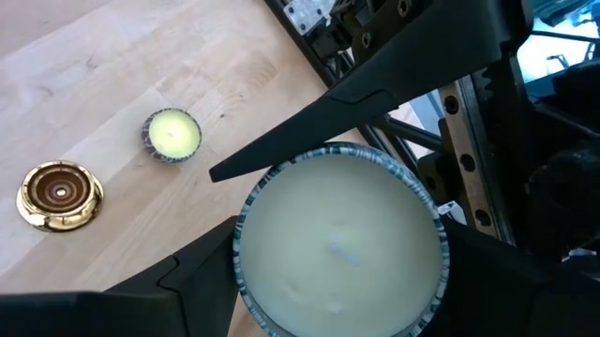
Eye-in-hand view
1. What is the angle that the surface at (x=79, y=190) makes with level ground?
Roughly 2 deg.
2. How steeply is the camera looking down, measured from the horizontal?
Roughly 53 deg.
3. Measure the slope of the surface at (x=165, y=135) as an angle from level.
Roughly 15 deg.
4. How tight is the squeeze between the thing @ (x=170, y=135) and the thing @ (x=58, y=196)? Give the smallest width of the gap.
Roughly 6.1 cm.
